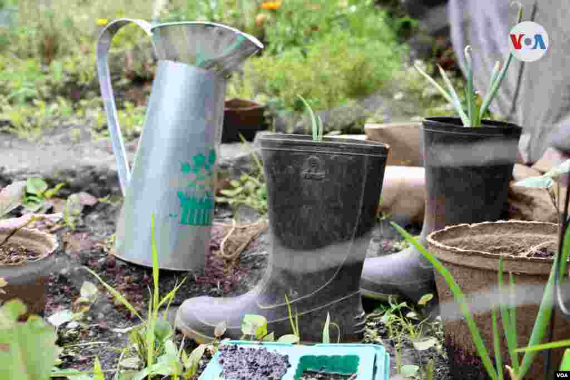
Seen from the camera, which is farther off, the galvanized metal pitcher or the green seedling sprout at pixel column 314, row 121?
The galvanized metal pitcher

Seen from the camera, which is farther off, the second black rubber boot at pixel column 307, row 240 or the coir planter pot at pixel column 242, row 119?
The coir planter pot

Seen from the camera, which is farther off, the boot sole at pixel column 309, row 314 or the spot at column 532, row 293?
The boot sole at pixel column 309, row 314

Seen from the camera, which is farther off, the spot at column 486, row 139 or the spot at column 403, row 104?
The spot at column 403, row 104

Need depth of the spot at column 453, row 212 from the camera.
About 1.45 meters

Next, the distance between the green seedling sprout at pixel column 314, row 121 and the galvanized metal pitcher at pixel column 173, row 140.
About 0.30 meters

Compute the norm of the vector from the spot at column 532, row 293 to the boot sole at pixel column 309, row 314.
About 0.34 meters

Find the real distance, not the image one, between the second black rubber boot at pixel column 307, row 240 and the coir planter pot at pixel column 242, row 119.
About 1.08 meters

